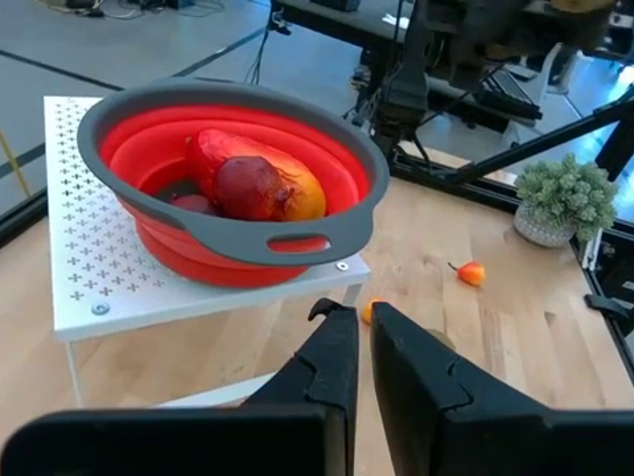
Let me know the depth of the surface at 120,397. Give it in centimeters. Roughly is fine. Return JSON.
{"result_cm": 35}
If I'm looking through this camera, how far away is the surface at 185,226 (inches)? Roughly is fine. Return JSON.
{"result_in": 8}
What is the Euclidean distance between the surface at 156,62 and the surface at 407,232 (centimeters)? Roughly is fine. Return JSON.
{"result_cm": 323}
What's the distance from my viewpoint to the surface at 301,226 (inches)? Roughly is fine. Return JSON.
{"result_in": 9}
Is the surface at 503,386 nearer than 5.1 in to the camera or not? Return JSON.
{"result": true}
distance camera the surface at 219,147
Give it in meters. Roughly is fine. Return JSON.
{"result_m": 0.32}
